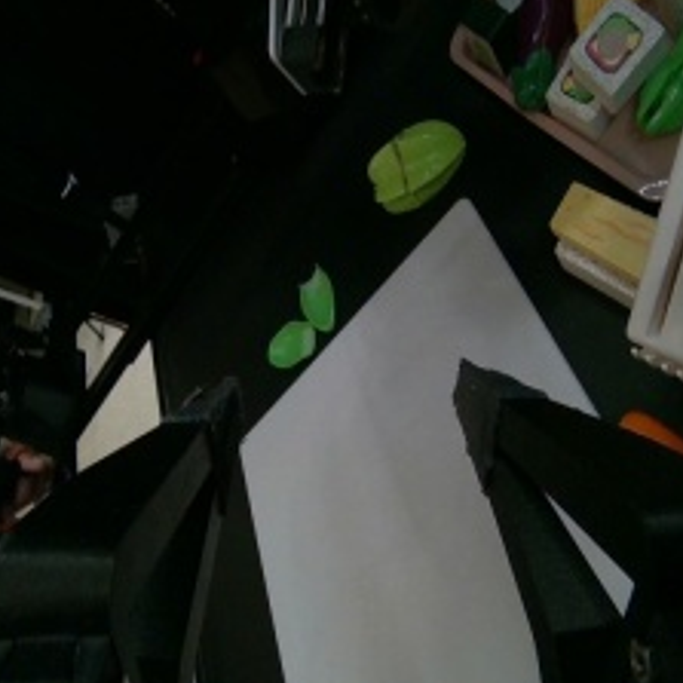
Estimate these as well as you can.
- whether the surface at (228, 531) is farther from the viewer than the surface at (124, 362)
- no
- Guess how far the surface at (304, 108) is from the lens. Use inches. No need to be exact. Tell me briefly.
- Somewhere near 21 inches.
- I want to know how far the surface at (396, 47) is from the camera. Use inches. No need to be exact. Tell me briefly.
- 19 inches or so.
- Can you tell how far the surface at (114, 292) is from the camera? Use inches. No need to be exact. Answer in a sentence.
- I'd estimate 25 inches.
- how far away is the surface at (249, 99) from the camera in this shot
Use inches. No need to be exact. Tell me briefly.
- About 22 inches.
